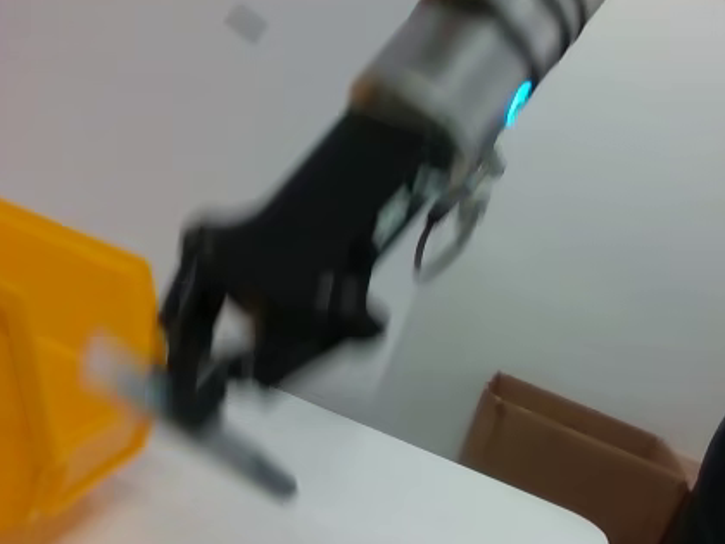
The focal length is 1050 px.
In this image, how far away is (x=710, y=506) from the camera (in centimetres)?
122.9

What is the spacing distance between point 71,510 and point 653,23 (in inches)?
109.21

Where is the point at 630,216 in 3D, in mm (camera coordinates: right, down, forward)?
(781, -160, 3115)

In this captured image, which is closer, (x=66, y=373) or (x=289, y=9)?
(x=66, y=373)

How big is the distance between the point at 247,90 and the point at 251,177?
68mm

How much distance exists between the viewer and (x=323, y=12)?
2.727 ft

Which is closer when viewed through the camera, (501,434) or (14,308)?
(14,308)

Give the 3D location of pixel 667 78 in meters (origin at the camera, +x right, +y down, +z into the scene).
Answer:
(0.853, -0.541, 3.028)

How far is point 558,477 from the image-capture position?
280.4 centimetres

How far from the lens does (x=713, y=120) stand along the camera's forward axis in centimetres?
305.2

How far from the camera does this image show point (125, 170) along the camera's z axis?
86.1cm

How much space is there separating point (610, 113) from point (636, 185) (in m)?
0.224

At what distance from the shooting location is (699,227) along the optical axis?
312.0 cm

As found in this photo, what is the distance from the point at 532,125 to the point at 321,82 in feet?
7.544

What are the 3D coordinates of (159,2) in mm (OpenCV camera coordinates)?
(-160, -212, 836)

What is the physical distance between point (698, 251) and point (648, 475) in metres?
0.721

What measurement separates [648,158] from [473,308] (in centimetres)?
65.6

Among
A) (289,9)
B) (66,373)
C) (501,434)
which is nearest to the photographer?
(66,373)

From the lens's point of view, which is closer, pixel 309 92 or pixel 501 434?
pixel 309 92

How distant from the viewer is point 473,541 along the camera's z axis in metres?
0.682

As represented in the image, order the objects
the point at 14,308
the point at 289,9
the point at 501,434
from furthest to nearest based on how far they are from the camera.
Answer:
1. the point at 501,434
2. the point at 289,9
3. the point at 14,308

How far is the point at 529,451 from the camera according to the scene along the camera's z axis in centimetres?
279.4

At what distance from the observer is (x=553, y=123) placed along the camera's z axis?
3.062 meters
